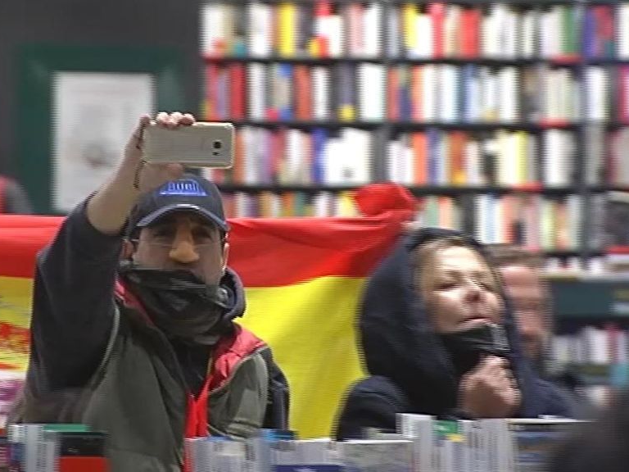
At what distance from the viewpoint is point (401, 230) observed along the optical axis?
19.3 feet

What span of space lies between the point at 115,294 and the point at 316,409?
4.52ft

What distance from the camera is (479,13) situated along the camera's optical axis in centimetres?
1494

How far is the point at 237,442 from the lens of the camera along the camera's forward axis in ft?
12.0

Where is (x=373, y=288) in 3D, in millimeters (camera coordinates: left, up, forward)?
(-91, -81, 4755)

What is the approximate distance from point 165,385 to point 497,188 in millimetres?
10849

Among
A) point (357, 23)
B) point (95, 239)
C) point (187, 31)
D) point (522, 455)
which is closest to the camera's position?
point (522, 455)

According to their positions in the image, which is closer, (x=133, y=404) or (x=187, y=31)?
(x=133, y=404)

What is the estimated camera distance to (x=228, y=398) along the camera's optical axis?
14.4 ft

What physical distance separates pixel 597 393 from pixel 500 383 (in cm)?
218

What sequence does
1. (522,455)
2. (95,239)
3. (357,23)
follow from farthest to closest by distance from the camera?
(357,23)
(95,239)
(522,455)

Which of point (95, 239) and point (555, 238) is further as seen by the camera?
point (555, 238)

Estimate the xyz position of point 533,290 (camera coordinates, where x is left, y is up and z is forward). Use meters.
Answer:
(-0.48, -0.12, 6.73)

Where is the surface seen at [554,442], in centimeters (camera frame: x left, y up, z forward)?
(-17, -15, 215)

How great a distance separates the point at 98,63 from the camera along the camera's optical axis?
38.3 feet

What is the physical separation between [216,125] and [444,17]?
11000 millimetres

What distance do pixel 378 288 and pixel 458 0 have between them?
33.4ft

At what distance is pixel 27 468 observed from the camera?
12.1 feet

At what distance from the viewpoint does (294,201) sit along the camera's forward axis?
48.3 feet

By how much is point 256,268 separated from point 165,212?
4.60 feet

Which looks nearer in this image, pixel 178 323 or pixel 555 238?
pixel 178 323

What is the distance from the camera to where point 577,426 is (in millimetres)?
1949

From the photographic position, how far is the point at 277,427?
4597 mm
